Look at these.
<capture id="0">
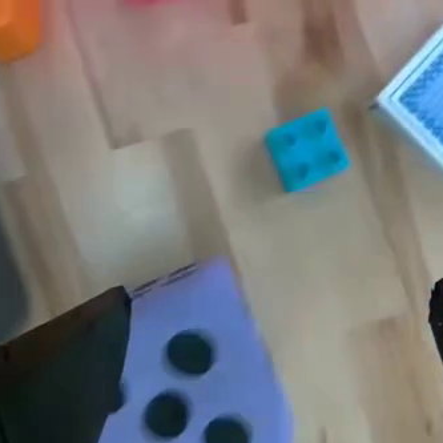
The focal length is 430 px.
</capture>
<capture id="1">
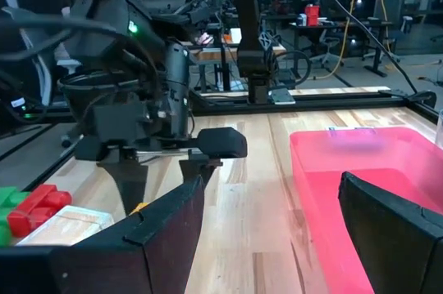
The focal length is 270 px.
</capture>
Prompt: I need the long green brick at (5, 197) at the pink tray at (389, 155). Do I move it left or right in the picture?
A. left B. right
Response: B

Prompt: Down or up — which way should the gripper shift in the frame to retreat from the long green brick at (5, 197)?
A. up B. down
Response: A

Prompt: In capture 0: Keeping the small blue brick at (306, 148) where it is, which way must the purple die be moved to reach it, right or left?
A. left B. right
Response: B

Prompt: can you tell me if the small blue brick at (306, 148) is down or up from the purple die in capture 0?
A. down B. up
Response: B

